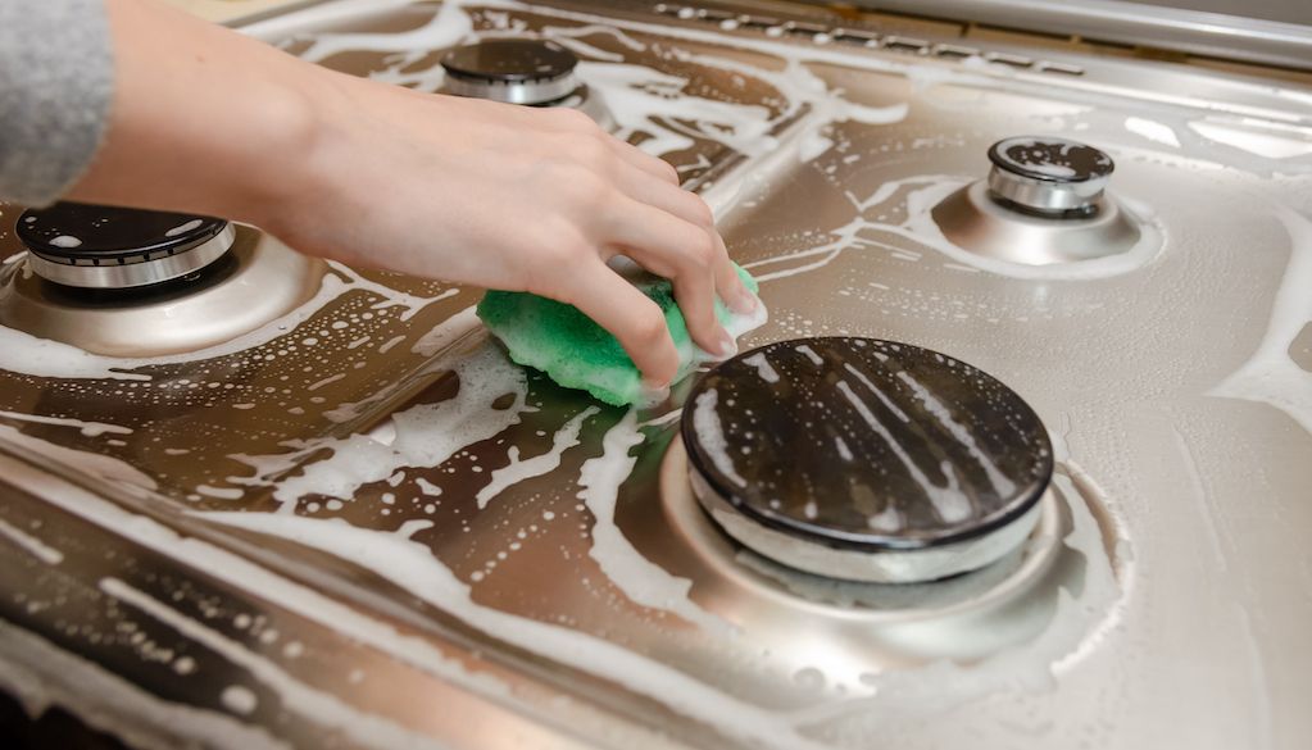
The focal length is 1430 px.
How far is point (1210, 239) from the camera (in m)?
0.579
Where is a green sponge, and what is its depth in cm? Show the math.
Position in the image: (593, 342)
Edges: (499, 337), (761, 322)
Size in the image = √((761 - 499)² + (337 - 322)²) = 262 px
Real size ≈ 8.4 cm
Depth = focal length · real size / size in the image = 1430 · 8.4 / 262 = 45.8 cm
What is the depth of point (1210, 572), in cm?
40.9
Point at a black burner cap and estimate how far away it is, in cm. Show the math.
Position in the image: (866, 445)
Edges: (682, 421), (1049, 466)
Size in the image = √((1049 - 682)² + (466 - 421)²) = 370 px
Real size ≈ 10.4 cm
Depth = focal length · real size / size in the image = 1430 · 10.4 / 370 = 40.2 cm
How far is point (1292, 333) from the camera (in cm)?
51.4
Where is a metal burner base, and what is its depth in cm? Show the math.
Position in the image: (1034, 231)
Edges: (934, 221), (1136, 239)
Size in the image = √((1136 - 934)² + (239 - 221)²) = 203 px
Real size ≈ 8.1 cm
Depth = focal length · real size / size in the image = 1430 · 8.1 / 203 = 57.1 cm
